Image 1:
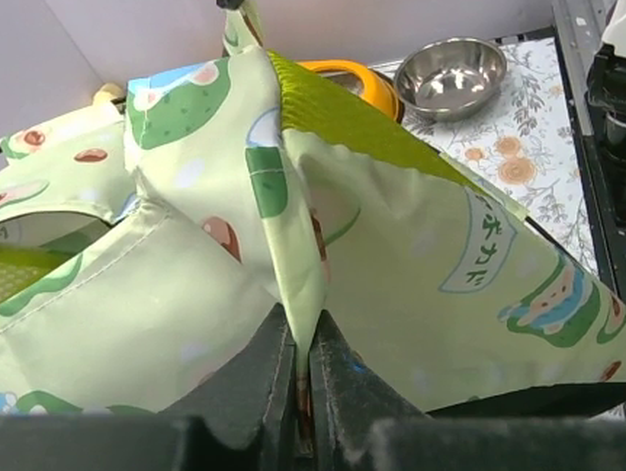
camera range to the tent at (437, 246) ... 6.7 inches
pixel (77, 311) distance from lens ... 6.6 inches
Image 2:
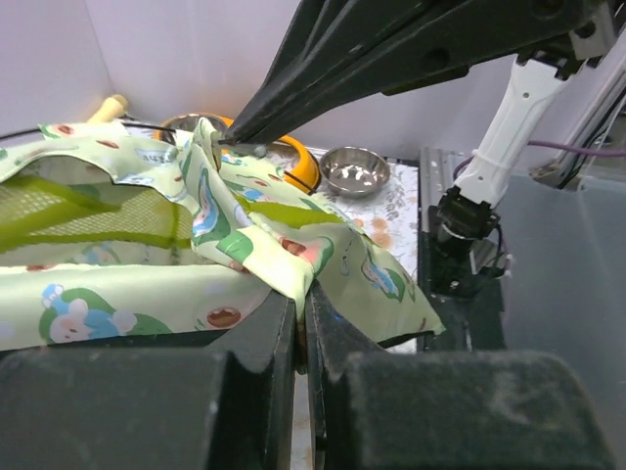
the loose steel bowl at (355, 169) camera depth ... 31.4 inches
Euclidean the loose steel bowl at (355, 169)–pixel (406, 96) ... 7.0 inches
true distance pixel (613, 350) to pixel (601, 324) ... 1.7 inches
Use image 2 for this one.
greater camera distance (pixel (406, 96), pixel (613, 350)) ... pixel (406, 96)
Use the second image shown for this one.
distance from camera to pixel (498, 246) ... 26.2 inches
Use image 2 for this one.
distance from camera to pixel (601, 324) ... 23.5 inches
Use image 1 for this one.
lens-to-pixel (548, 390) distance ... 10.0 inches
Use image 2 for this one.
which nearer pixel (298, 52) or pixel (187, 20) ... pixel (298, 52)
